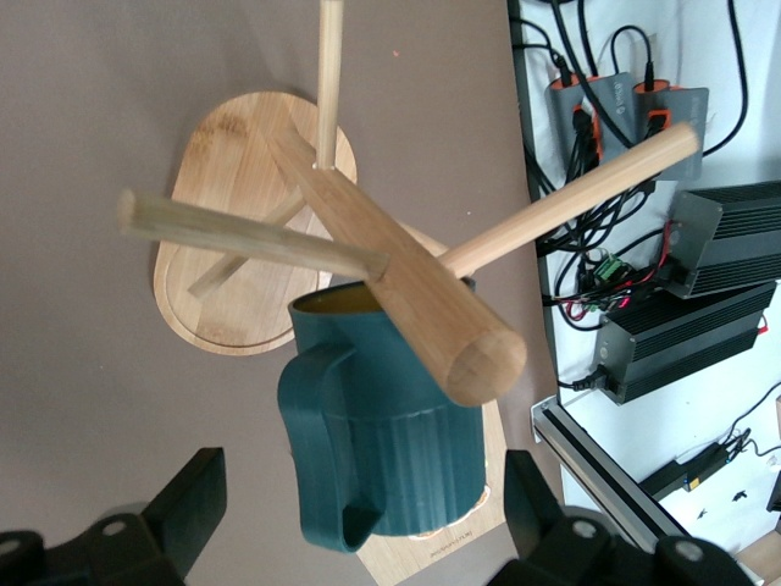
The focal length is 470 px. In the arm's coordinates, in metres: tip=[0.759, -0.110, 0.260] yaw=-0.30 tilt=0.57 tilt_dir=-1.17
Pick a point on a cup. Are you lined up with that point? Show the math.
Cup: at (388, 457)
Where the gripper would land: (348, 442)
Gap right in the picture ≈ 0.012 m
Gap up in the picture ≈ -0.006 m
Picture right, in the arm's axes = (cos(yaw), sin(yaw)) = (cos(-0.30), sin(-0.30)) = (0.955, -0.296)
Picture up, in the arm's axes = (-sin(yaw), cos(yaw)) = (0.296, 0.955)
Move = gap right × picture right + gap up × picture up = 0.012 × (0.955, -0.296) + (-0.006) × (0.296, 0.955) = (0.010, -0.009) m
Goal = tip + move = (0.759, -0.110) + (0.010, -0.009) = (0.769, -0.119) m
Length of the move = √(0.010² + (-0.009)²) = 0.013 m
Lined up (within 0.02 m)? 0.013 < 0.02, so yes
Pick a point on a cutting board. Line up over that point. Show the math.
Cutting board: at (228, 171)
Where the gripper would land: (348, 442)
Gap right in the picture ≈ -0.011 m
Gap up in the picture ≈ 0.050 m
Picture right, in the arm's axes = (cos(yaw), sin(yaw)) = (cos(-0.30), sin(-0.30)) = (0.955, -0.296)
Picture up, in the arm's axes = (-sin(yaw), cos(yaw)) = (0.296, 0.955)
Move = gap right × picture right + gap up × picture up = -0.011 × (0.955, -0.296) + 0.050 × (0.296, 0.955) = (0.004, 0.051) m
Goal = tip + move = (0.759, -0.110) + (0.004, 0.051) = (0.763, -0.059) m
Length of the move = √(0.004² + 0.051²) = 0.051 m
Lined up before moving (within 0.02 m)? 0.051 ≥ 0.02, so no
